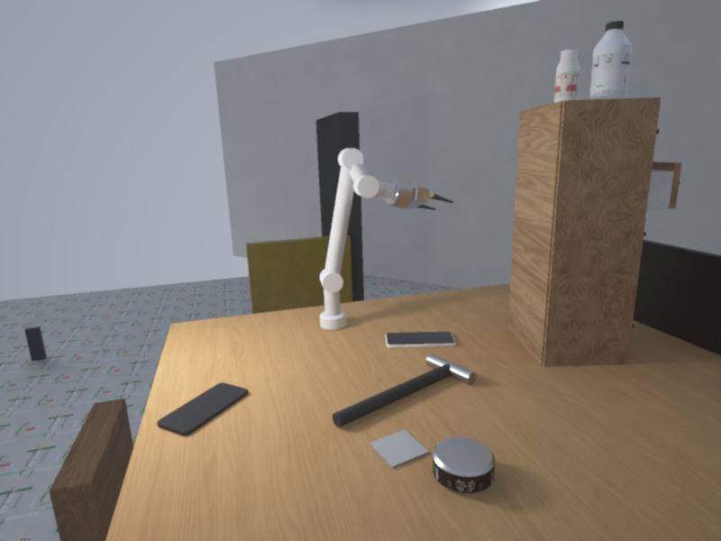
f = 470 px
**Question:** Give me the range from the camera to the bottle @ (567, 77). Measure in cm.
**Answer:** 90.7 centimetres.

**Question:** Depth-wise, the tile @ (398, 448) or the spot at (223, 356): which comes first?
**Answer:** The tile @ (398, 448).

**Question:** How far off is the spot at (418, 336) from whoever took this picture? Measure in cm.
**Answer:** 112.0 centimetres.

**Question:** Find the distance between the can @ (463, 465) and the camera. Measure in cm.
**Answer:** 62.4 centimetres.

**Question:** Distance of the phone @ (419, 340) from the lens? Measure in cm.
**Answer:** 109.9 centimetres.

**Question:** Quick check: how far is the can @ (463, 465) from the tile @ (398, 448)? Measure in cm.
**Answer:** 12.0 centimetres.

